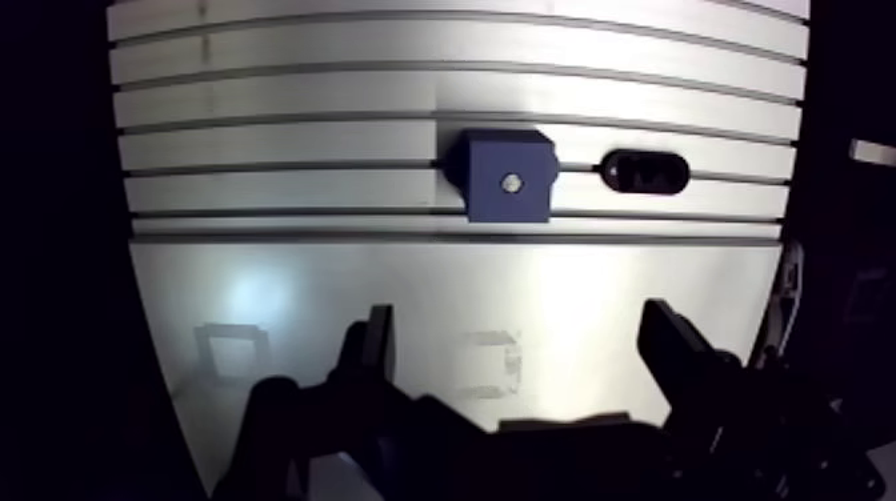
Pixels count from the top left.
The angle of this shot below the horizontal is 69°.
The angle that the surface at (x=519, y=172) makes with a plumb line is 85°.
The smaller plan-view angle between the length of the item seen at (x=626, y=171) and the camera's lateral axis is 0°.
